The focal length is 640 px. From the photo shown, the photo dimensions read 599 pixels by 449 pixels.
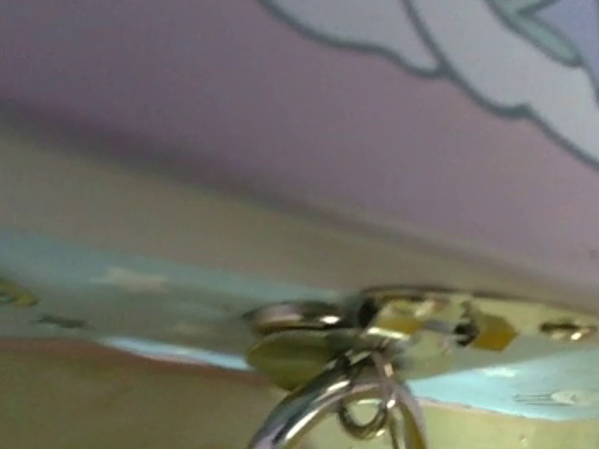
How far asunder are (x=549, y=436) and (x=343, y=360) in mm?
84

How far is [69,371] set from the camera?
0.09 meters

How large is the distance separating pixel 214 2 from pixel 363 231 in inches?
0.54

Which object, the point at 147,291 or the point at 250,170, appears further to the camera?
the point at 147,291

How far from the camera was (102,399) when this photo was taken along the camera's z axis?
9.5 cm

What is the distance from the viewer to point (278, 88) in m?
0.03

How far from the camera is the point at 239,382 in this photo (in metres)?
0.10

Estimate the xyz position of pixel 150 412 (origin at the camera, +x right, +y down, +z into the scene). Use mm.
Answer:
(-22, 28, 97)

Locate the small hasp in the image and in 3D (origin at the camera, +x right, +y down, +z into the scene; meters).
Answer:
(421, 325), at (0.010, 0.009, 0.053)

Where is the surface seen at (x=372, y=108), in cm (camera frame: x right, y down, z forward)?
(0.4, -0.6, 3.5)

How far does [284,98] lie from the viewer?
3.3 cm

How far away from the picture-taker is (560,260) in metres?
0.04

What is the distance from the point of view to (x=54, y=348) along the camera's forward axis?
0.309 ft

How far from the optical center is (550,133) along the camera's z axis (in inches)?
1.64

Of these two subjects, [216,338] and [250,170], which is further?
[216,338]

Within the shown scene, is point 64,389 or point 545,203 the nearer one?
point 545,203

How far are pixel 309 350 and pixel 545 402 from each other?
54mm
